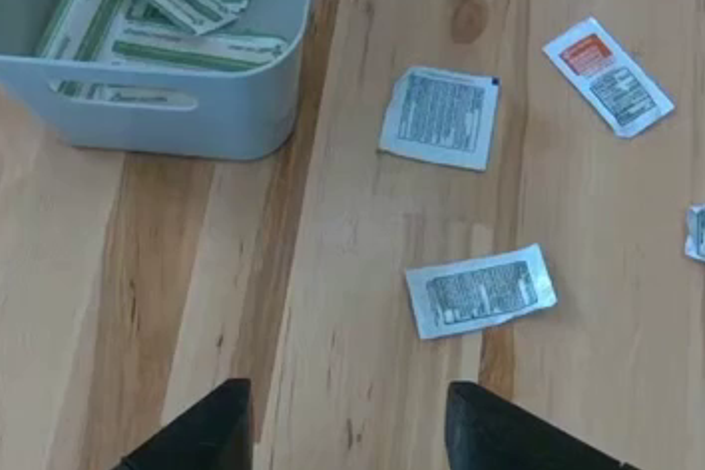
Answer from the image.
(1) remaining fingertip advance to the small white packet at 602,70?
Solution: Along the tool axis, the small white packet at 602,70 sits beyond the tool tip by 23.4 centimeters.
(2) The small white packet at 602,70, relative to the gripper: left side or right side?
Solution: The lateral correction needed for the small white packet at 602,70 is to the right.
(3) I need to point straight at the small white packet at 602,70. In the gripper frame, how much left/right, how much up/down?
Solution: The sideways and vertical offset from the gripper's axis to the small white packet at 602,70 is 13.6 centimeters right and 5.5 centimeters up.
